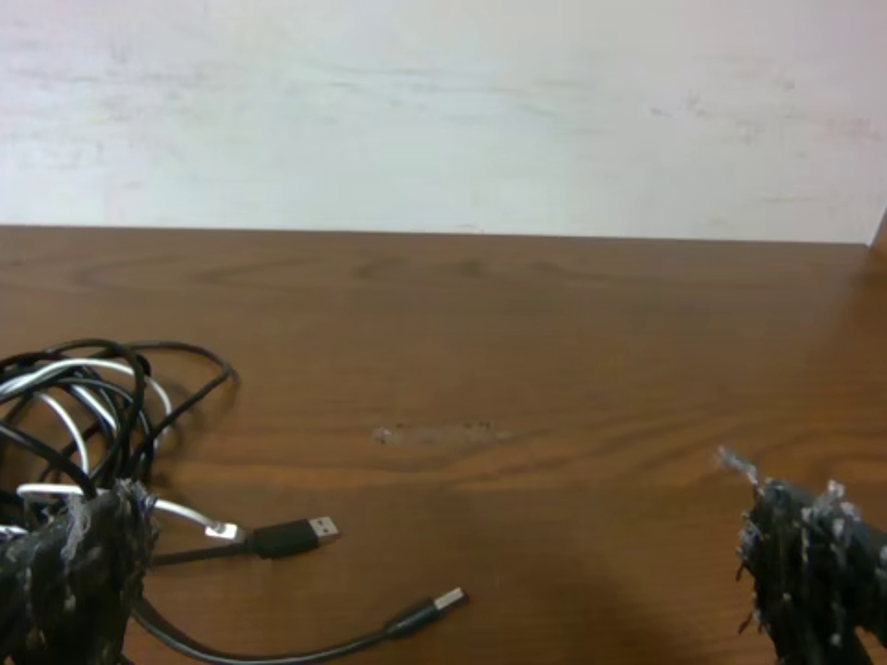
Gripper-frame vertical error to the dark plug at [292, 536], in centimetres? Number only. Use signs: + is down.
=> 13.9
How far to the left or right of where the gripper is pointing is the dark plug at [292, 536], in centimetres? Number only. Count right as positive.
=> -6.9
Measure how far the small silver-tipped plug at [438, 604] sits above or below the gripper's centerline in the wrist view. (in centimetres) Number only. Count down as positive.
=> 14.7
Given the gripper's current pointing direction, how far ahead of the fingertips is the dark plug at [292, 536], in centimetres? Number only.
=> 14.8
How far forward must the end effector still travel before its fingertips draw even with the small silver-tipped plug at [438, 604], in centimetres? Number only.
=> 11.6
